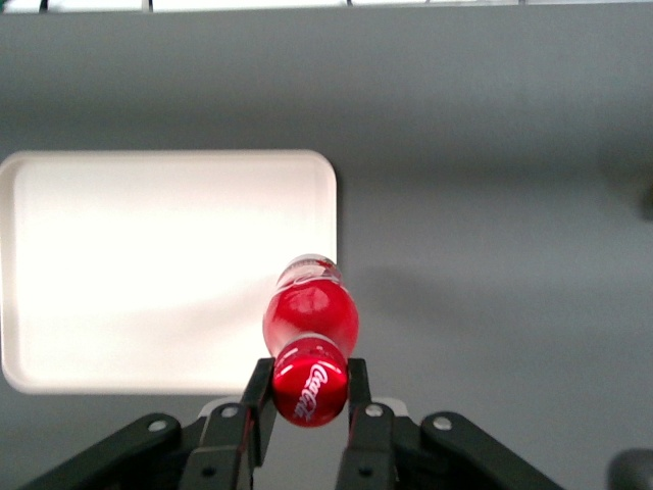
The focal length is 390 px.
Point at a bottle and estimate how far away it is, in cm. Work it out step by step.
Pixel: (311, 315)
Edges: (265, 340), (356, 340)
Size in pixels = 356 − 265 = 91 px
Real size ≈ 4.2 cm
Distance from the camera = focal length × real size ÷ size in pixels = 390 × 4.2 ÷ 91 = 18.0 cm
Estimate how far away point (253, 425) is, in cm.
11.6
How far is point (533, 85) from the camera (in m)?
0.43
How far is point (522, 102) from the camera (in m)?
0.44
